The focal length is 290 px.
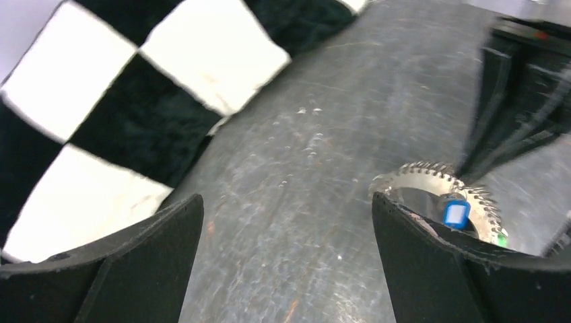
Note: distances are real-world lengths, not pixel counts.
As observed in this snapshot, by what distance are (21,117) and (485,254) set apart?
48.3 cm

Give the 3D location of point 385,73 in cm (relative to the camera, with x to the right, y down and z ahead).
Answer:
(14.5, -13.5, 44.1)

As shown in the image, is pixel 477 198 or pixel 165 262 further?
pixel 477 198

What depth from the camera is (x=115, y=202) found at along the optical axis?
1.268 ft

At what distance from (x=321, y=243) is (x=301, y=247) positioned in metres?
0.029

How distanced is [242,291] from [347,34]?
432 mm

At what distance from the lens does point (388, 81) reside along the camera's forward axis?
0.435 m

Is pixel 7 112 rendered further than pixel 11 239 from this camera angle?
Yes

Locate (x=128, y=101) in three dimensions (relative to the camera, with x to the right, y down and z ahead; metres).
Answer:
(-0.207, -0.078, 0.370)

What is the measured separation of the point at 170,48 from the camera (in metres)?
0.373

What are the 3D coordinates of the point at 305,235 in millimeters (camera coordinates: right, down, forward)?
(21, 100, 401)

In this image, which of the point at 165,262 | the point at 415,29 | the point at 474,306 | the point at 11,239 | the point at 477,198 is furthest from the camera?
the point at 415,29

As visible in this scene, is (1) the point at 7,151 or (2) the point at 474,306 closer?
(2) the point at 474,306

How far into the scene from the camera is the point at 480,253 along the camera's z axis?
0.243 feet

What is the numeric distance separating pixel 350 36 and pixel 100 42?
36.4cm

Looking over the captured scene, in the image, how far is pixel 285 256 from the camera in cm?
39.9

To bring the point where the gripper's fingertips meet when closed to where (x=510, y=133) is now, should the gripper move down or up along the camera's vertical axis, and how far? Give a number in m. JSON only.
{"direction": "up", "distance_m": 0.041}

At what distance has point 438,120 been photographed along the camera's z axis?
1.300 ft

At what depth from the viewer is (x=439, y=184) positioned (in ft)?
1.043

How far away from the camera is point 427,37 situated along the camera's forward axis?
0.439 meters

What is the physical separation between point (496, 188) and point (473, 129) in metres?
0.160

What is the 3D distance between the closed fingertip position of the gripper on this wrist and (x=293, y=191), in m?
0.278

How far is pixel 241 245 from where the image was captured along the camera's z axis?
42.3 centimetres

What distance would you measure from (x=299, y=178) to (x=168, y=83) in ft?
0.730

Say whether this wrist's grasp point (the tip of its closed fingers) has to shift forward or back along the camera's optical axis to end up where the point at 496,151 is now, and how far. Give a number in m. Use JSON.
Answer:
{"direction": "forward", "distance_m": 0.081}

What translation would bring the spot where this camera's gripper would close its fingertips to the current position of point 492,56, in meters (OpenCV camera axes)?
(0.142, -0.092, 0.050)

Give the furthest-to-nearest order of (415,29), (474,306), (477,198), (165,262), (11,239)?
(415,29) > (11,239) > (477,198) > (165,262) > (474,306)
